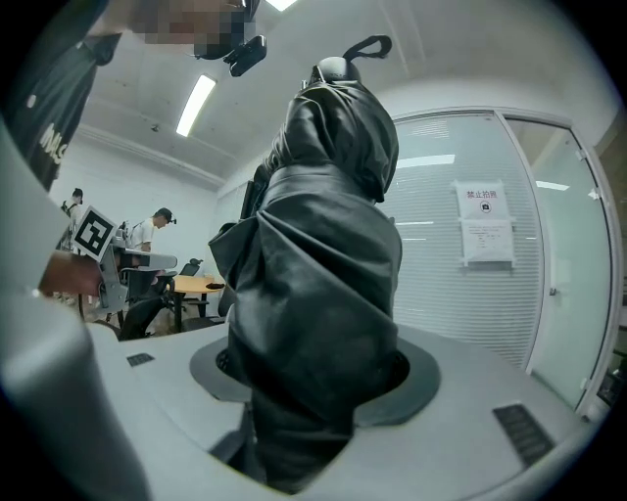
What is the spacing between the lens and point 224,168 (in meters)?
3.000

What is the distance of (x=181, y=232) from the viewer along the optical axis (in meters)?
2.333

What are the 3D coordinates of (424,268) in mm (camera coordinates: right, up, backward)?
(592, -115, -682)

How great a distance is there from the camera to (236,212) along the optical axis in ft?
6.733

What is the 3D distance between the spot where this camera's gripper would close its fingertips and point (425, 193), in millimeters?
974

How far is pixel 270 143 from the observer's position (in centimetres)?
187.6

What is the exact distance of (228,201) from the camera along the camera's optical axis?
7.757 feet

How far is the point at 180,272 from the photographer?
2.271 m

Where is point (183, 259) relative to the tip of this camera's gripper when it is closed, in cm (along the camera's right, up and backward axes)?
(-253.3, -19.5, -224.2)

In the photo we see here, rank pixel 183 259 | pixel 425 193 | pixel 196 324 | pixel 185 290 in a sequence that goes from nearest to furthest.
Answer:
pixel 425 193 < pixel 196 324 < pixel 185 290 < pixel 183 259

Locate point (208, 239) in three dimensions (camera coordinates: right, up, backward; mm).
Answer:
(-2220, 166, -2738)

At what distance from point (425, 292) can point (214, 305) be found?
254.6 cm

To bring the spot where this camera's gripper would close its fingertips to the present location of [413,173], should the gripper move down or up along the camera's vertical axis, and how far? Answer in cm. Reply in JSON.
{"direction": "up", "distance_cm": 51.3}

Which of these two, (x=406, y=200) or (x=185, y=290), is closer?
(x=406, y=200)

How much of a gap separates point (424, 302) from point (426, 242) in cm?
32.6

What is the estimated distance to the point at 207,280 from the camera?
5.902 feet

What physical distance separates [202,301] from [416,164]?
2.252 meters

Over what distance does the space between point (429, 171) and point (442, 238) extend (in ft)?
1.375

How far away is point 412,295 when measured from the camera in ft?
2.280

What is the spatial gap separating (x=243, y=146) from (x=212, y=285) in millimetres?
2785

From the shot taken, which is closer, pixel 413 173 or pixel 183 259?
pixel 413 173

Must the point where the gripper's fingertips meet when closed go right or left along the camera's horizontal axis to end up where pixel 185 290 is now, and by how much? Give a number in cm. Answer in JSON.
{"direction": "left", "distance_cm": 134.3}

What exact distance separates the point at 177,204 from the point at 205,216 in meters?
0.624

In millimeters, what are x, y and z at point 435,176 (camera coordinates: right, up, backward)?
(726, 422, -691)

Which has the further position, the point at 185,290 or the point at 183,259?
the point at 183,259

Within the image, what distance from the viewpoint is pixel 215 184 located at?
2697 millimetres

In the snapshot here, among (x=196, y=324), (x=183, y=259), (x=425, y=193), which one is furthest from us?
(x=183, y=259)
